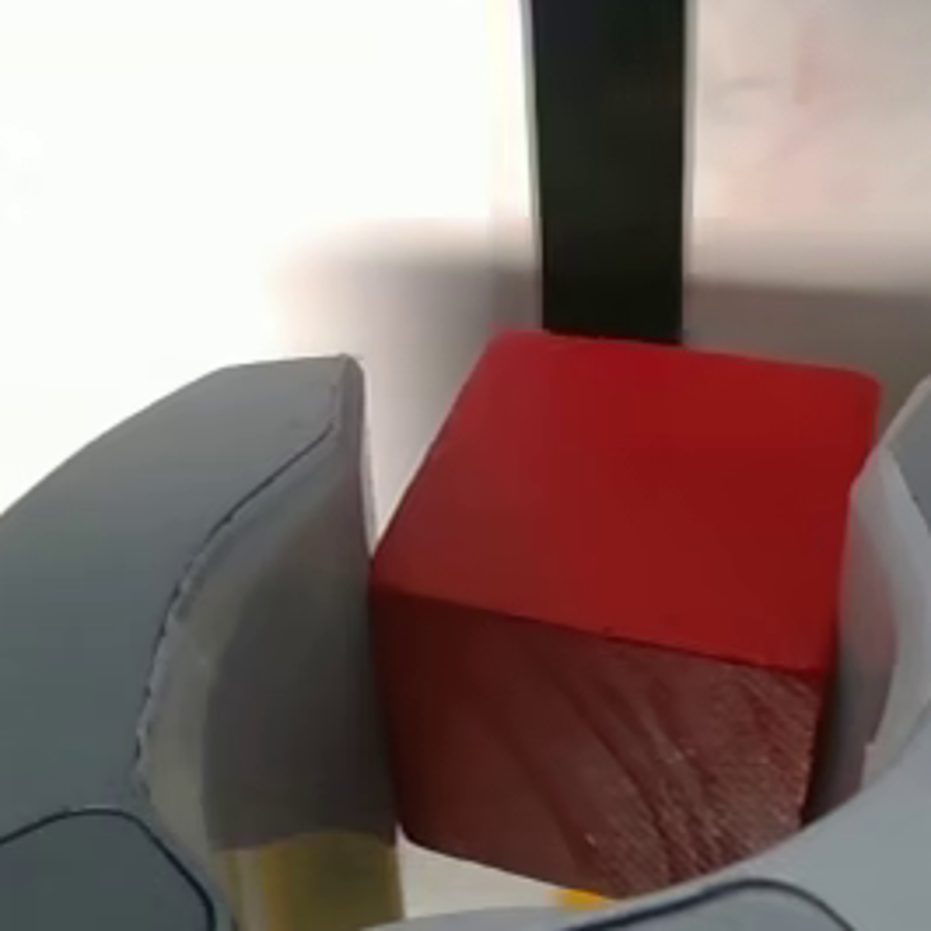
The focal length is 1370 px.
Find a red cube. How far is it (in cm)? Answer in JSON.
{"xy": [603, 593], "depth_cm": 11.5}
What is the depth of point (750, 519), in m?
0.12
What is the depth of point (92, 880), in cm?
7.3
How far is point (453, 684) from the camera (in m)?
0.12
